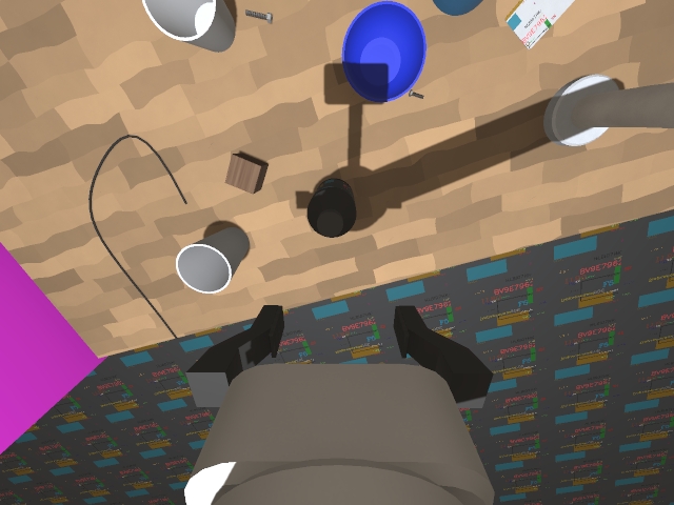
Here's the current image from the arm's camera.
Prompt: Camera distance of the bolt seen at (415,95)? (Unit: centimetres) A rough figure will do.
Response: 38 cm

Prompt: depth of the bowl seen at (383,52)
(Unit: centimetres) A rough figure will do.
Response: 37 cm

Prompt: What's the range from the camera to the block seen at (246,173)? (Unit: centimetres) A rough figure will do.
Response: 39 cm

